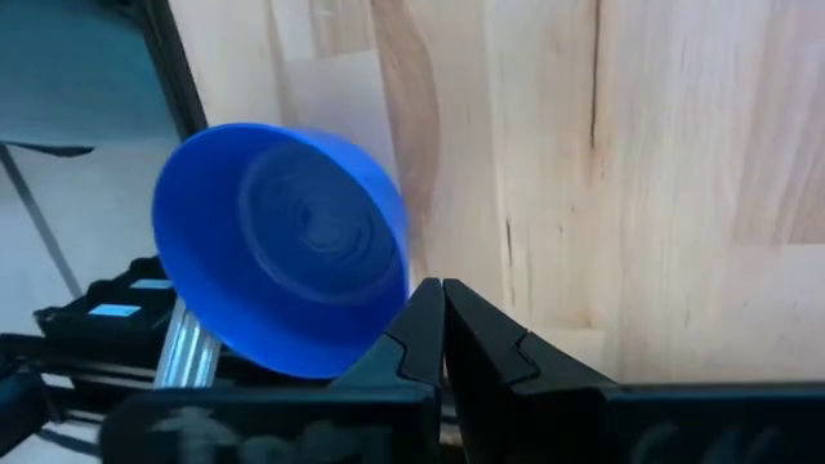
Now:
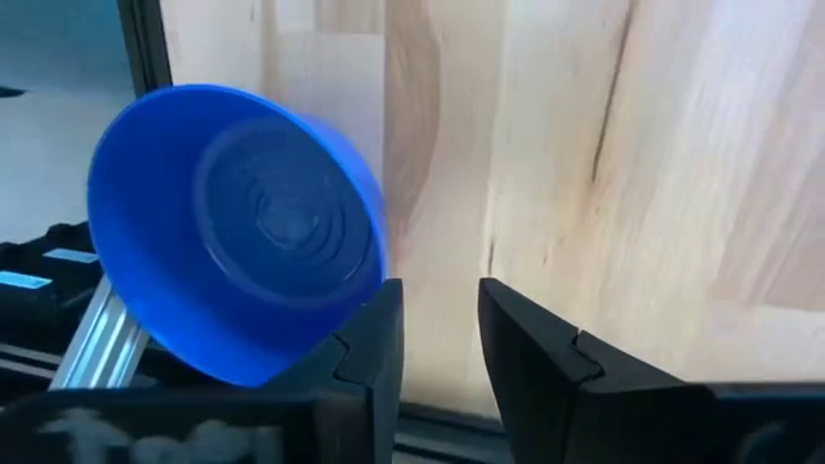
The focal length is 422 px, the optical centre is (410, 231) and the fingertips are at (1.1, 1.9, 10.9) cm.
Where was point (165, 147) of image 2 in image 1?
[209, 181]
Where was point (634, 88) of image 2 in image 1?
[617, 52]
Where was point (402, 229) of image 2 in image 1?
[424, 220]
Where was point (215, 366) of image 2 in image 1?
[277, 361]
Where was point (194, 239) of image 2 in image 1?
[245, 255]
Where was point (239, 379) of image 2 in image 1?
[297, 371]
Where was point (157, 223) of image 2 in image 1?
[214, 246]
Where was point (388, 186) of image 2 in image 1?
[403, 183]
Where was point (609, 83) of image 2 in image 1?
[591, 53]
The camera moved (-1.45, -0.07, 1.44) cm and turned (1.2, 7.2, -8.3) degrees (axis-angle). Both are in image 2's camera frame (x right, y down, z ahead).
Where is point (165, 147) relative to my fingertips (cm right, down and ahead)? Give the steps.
In image 1: (209, 181)
Lens distortion: small
Without the rotation = (209, 181) rotated by (-1.2, -7.2, 8.3) degrees = (150, 152)
Parallax in x = 150 - 165 = -15 px
Pixels from centre = 150 - 410 = -260 px
Depth = (focal length × move right - pixels from centre × move ahead) / parallax = (422 × (-1.45) - (-260) × 1.44) / (-15) = (-611.9 - (-374.4)) / (-15) = -237.5 / (-15) = 15.8 cm
Right of the camera = (x - centre x) × depth / focal length = (165 - 410) × 15.8 / 422 = -9.2 cm
Down from the camera = (y - centre y) × depth / focal length = (147 - 231) × 15.8 / 422 = -3.1 cm
From the fingertips = (right, down, depth) - fingertips = (-9.2, -3.1, 15.8) - (1.1, 1.9, 10.9) = (-10.3, -5.0, 4.9) cm
Between the fingers? no
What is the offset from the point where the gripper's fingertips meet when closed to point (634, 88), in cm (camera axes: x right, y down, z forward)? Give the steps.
In image 1: (617, 52)
Lens distortion: small
Without the rotation = (617, 52) rotated by (-1.2, -7.2, 8.3) degrees = (575, 98)
Parallax in x = 575 - 634 = -59 px
Pixels from centre = 575 - 410 = 165 px
Depth = (focal length × move right - pixels from centre × move ahead) / parallax = (422 × (-1.45) - 165 × 1.44) / (-59) = (-611.9 - 237.6) / (-59) = -849.5 / (-59) = 14.4 cm
Right of the camera ≈ 7.8 cm
Down from the camera ≈ -4.9 cm
From the fingertips = (right, down, depth) - fingertips = (7.8, -4.9, 14.4) - (1.1, 1.9, 10.9) = (6.7, -6.8, 3.5) cm
Between the fingers? no
